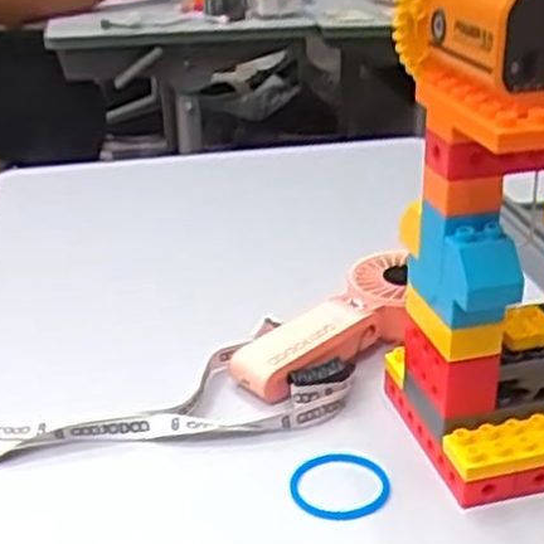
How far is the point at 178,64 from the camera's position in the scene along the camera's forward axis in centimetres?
164.6

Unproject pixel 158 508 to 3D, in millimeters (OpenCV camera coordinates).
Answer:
(-72, 149, 554)

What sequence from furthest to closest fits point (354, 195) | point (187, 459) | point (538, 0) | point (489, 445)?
1. point (354, 195)
2. point (187, 459)
3. point (489, 445)
4. point (538, 0)

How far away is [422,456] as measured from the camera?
0.502 metres

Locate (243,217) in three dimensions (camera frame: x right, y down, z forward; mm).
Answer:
(-35, -68, 1143)

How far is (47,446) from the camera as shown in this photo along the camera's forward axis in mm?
537

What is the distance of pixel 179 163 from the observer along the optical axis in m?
1.017

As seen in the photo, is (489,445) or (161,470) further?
(161,470)

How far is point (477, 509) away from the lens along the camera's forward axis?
0.476 m

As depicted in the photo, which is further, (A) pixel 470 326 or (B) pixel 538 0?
(A) pixel 470 326

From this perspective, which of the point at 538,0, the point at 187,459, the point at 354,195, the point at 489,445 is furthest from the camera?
the point at 354,195

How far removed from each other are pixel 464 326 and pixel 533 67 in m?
0.132

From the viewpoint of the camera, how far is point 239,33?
1605 millimetres

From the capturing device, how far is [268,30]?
5.453 feet

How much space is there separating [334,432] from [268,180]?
58.1 centimetres

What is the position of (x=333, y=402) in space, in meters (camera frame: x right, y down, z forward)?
(0.038, 0.082, 0.550)

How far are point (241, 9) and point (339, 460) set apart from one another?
1.155 meters

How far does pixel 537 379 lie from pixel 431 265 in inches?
3.59

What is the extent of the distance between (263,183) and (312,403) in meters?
0.566

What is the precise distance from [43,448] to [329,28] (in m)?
1.275

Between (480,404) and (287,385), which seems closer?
(480,404)

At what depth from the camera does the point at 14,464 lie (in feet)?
1.729

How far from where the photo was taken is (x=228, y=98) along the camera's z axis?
109.82 inches
